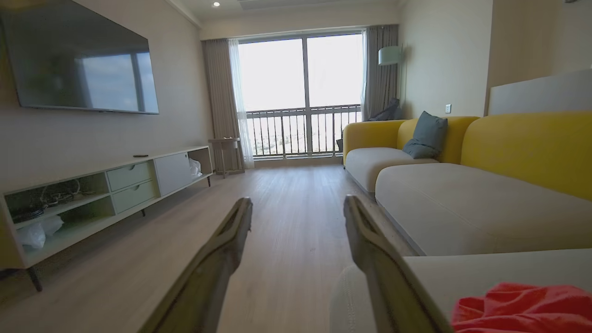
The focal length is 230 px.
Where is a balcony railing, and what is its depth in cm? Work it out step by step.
Position in the image: (290, 132)
Edge pixels: (303, 108), (306, 155)
Apparent span = √((306 − 303)² + (155 − 108)²) = 47 px
Actual span ≈ 71.9 cm
Distance = focal length × actual span / apparent span = 230 × 71.9 / 47 = 351.9 cm
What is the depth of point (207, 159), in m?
2.618
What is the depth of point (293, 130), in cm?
354.1
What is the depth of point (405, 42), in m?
2.790
